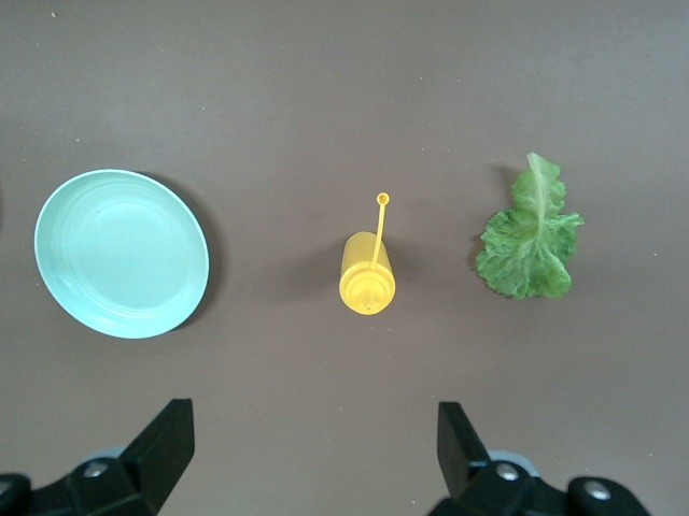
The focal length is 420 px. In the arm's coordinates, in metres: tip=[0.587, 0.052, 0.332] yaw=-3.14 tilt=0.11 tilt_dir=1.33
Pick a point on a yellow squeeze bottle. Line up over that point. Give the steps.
Yellow squeeze bottle: pixel (367, 280)
Spot straight below the gripper: (338, 275)
Error right in the image: about 0.025 m
Error up in the image: about 0.003 m
Image right, in the arm's axes = (cos(yaw), sin(yaw)) = (cos(-3.14), sin(-3.14)) = (-1.000, -0.002)
Image up, in the arm's axes = (-sin(yaw), cos(yaw)) = (0.002, -1.000)
Move = error right * image right + error up * image up = 0.025 * (-1.000, -0.002) + 0.003 * (0.002, -1.000) = (-0.025, -0.003) m
Goal = tip + move = (0.587, 0.052) + (-0.025, -0.003) = (0.562, 0.049) m
Length of the move = sqrt((-0.025)^2 + (-0.003)^2) = 0.025 m
Lined up before the move (within 0.02 m)? 0.025 >= 0.02, so no
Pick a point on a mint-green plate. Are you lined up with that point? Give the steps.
Mint-green plate: pixel (121, 246)
Spot straight below the gripper: (338, 275)
Error right in the image: about -0.260 m
Error up in the image: about 0.004 m
Image right, in the arm's axes = (cos(yaw), sin(yaw)) = (cos(-3.14), sin(-3.14)) = (-1.000, -0.002)
Image up, in the arm's axes = (-sin(yaw), cos(yaw)) = (0.002, -1.000)
Move = error right * image right + error up * image up = -0.260 * (-1.000, -0.002) + 0.004 * (0.002, -1.000) = (0.260, -0.003) m
Goal = tip + move = (0.587, 0.052) + (0.260, -0.003) = (0.847, 0.049) m
Length of the move = sqrt(0.260^2 + (-0.003)^2) = 0.260 m
Lined up (within 0.02 m)? 0.260 >= 0.02, so no
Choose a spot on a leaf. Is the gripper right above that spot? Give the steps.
Leaf: pixel (530, 241)
Spot straight below the gripper: (338, 275)
Error right in the image: about 0.211 m
Error up in the image: about 0.011 m
Image right, in the arm's axes = (cos(yaw), sin(yaw)) = (cos(-3.14), sin(-3.14)) = (-1.000, -0.002)
Image up, in the arm's axes = (-sin(yaw), cos(yaw)) = (0.002, -1.000)
Move = error right * image right + error up * image up = 0.211 * (-1.000, -0.002) + 0.011 * (0.002, -1.000) = (-0.211, -0.011) m
Goal = tip + move = (0.587, 0.052) + (-0.211, -0.011) = (0.376, 0.041) m
Length of the move = sqrt((-0.211)^2 + (-0.011)^2) = 0.211 m
Lined up (within 0.02 m)? 0.211 >= 0.02, so no
